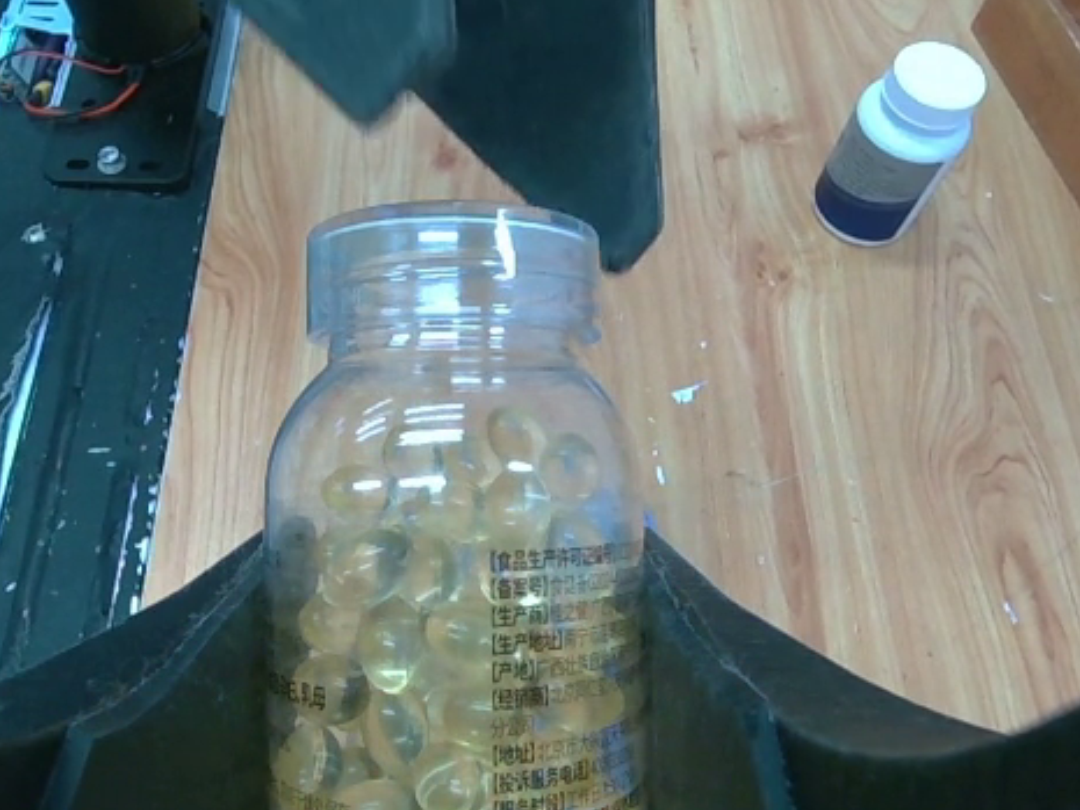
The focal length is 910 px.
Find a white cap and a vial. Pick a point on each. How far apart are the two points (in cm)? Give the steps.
White cap: pixel (934, 89), depth ≈ 37.3 cm
Vial: pixel (909, 133), depth ≈ 38.6 cm
Gap across the image ≈ 1.5 cm
Depth gap = 38.6 - 37.3 = 1.3 cm
Straight-line distance = √(gap across the image² + depth gap²) = √(1.5² + 1.3²) = 2.0 cm
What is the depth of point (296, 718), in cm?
10.4
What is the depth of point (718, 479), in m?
0.387
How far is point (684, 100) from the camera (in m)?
0.482
